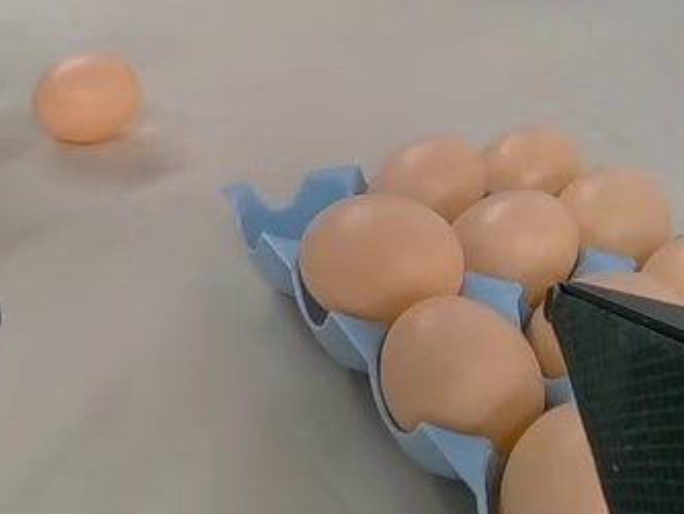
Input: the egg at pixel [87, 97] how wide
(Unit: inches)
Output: 1.9 inches
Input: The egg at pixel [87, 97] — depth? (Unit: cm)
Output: 37.2 centimeters
